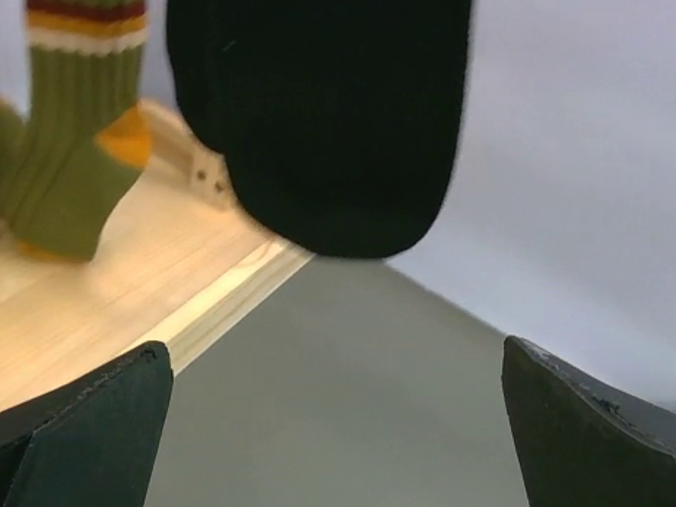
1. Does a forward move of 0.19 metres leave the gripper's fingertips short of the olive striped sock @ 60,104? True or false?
true
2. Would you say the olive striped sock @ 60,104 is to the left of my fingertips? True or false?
true
